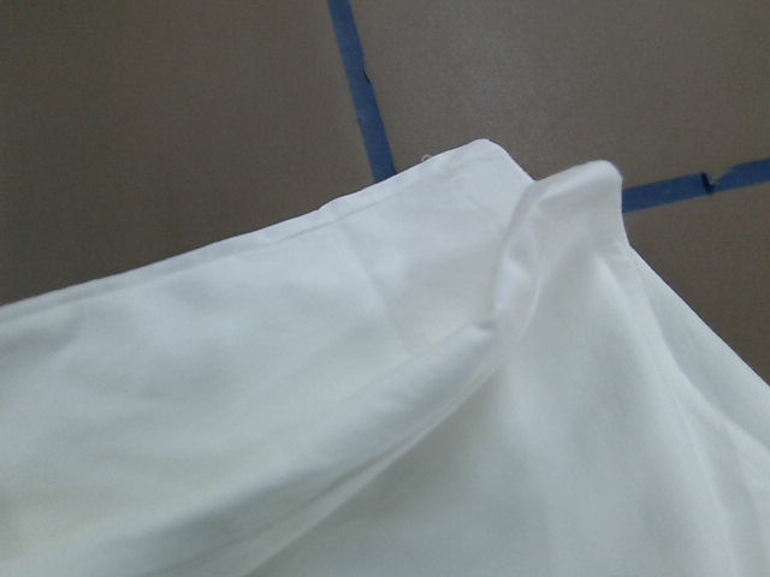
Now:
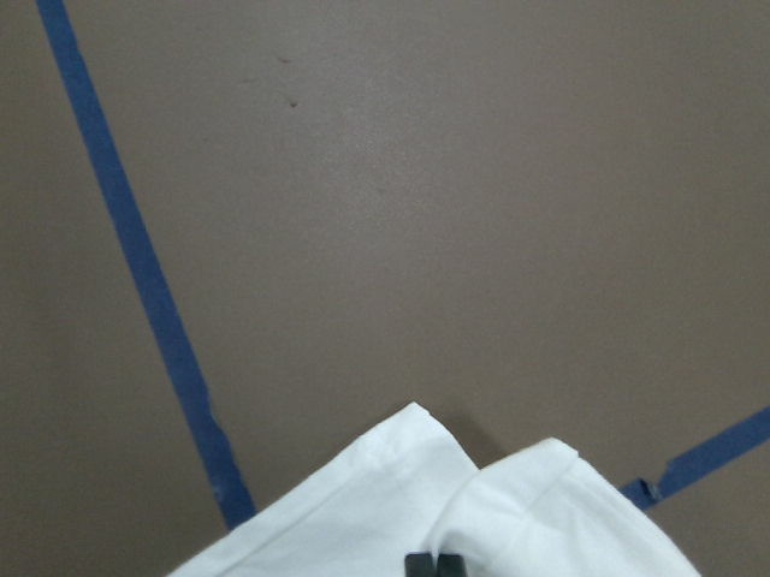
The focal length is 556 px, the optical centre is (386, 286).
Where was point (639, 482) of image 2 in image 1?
[701, 175]
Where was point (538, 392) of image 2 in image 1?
[626, 98]
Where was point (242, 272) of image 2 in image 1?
out of view
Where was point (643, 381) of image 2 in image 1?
[721, 105]
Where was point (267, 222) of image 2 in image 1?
out of view
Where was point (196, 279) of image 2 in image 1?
out of view
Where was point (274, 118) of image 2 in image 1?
out of view
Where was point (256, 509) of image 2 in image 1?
[387, 135]
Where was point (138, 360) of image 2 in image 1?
[317, 26]
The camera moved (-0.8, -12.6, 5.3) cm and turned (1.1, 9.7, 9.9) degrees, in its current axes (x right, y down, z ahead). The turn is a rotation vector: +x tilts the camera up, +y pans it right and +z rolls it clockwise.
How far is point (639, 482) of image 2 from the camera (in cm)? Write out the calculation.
Match in image 1: (701, 175)
Lens distortion: small
Without the rotation = (701, 175) rotated by (-1.1, -9.7, -9.9) degrees = (566, 153)
Parallax in y = 153 − 482 = -329 px
Pixels from centre = 153 − 286 = -133 px
Depth = (focal length × move down − pixels from centre × move ahead) ÷ parallax = (556 × (-12.6) − (-133) × 5.3) ÷ (-329) = (-7005.6 − (-704.9)) ÷ (-329) = -6300.7 ÷ (-329) = 19.2 cm
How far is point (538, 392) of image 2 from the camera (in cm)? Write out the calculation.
Match in image 1: (626, 98)
Lens distortion: small
Without the rotation = (626, 98) rotated by (-1.1, -9.7, -9.9) degrees = (488, 91)
Parallax in y = 91 − 392 = -301 px
Pixels from centre = 91 − 286 = -195 px
Depth = (focal length × move down − pixels from centre × move ahead) ÷ parallax = (556 × (-12.6) − (-195) × 5.3) ÷ (-301) = (-7005.6 − (-1033.5)) ÷ (-301) = -5972.1 ÷ (-301) = 19.8 cm
